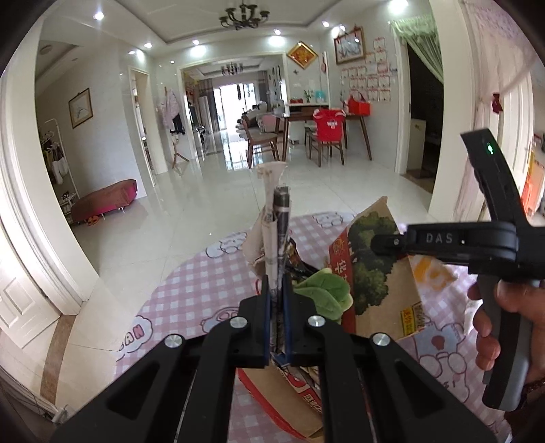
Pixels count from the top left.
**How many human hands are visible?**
One human hand is visible.

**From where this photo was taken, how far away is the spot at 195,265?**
That's 0.29 m.

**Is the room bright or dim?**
Bright and well lit

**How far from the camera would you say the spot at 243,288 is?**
0.25 m from the camera.

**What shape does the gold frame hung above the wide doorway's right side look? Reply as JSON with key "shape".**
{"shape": "diamond"}

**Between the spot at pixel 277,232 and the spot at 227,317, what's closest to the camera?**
The spot at pixel 277,232, I think.

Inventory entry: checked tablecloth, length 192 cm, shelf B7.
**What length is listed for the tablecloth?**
192 cm

